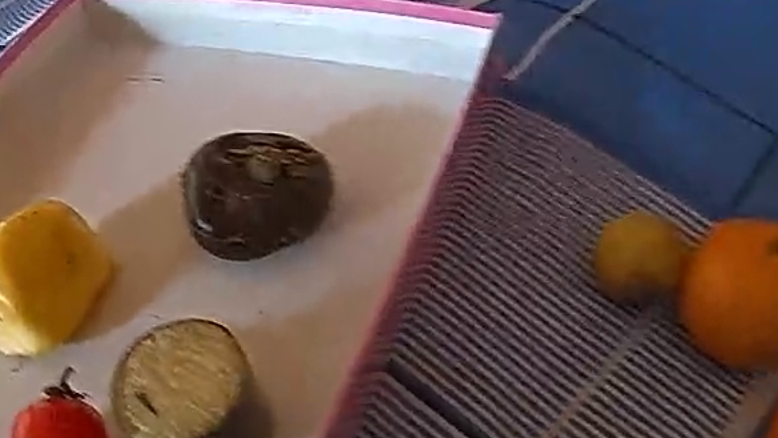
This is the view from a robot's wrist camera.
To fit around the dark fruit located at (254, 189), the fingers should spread 4.4 cm.
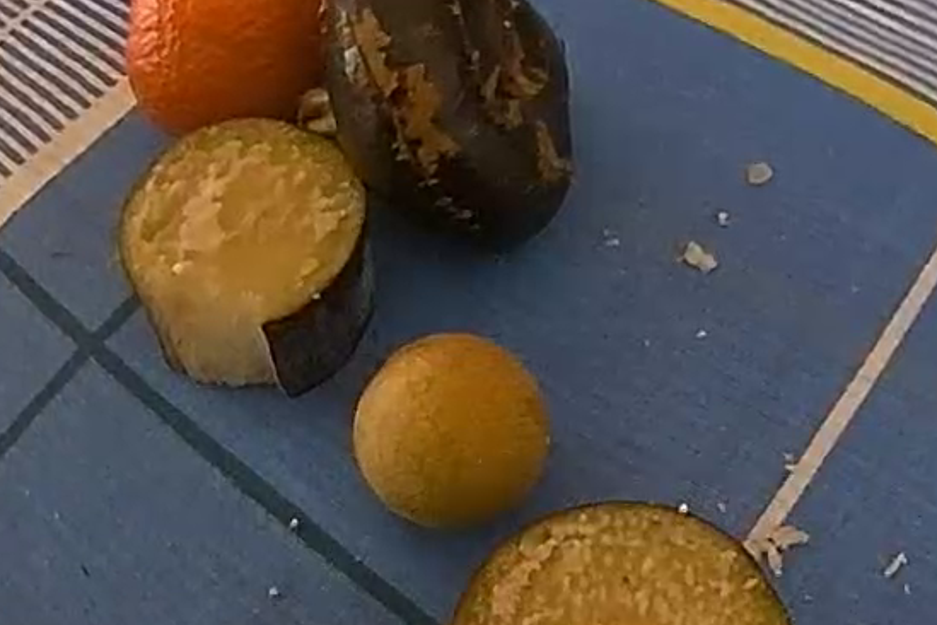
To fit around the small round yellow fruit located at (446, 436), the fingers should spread 2.3 cm.
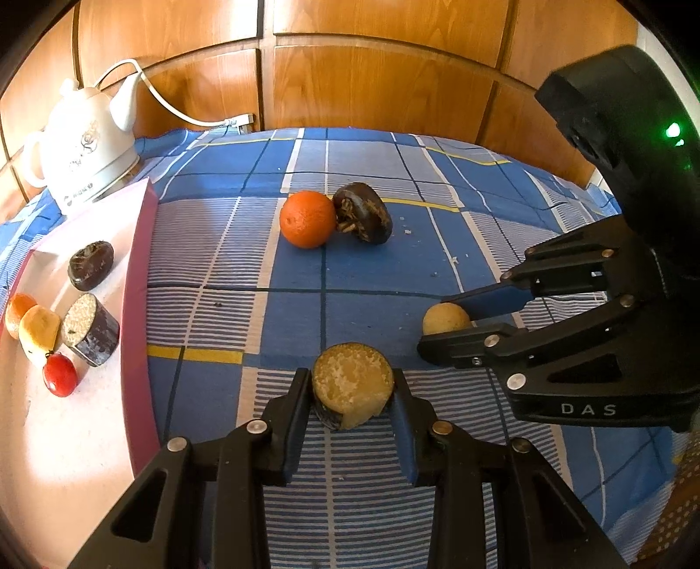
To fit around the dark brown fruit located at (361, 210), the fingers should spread 3.3 cm.
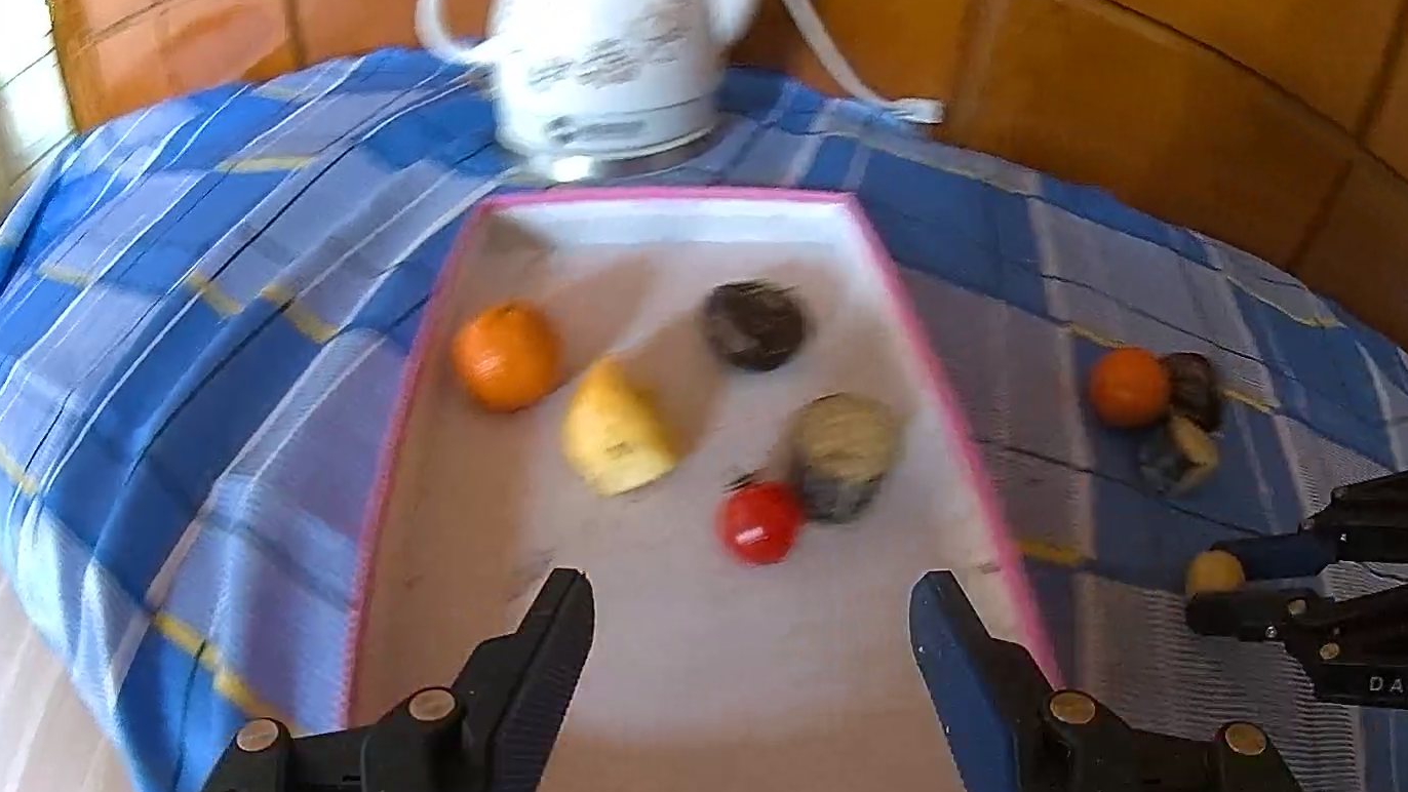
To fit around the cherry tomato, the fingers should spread 2.5 cm.
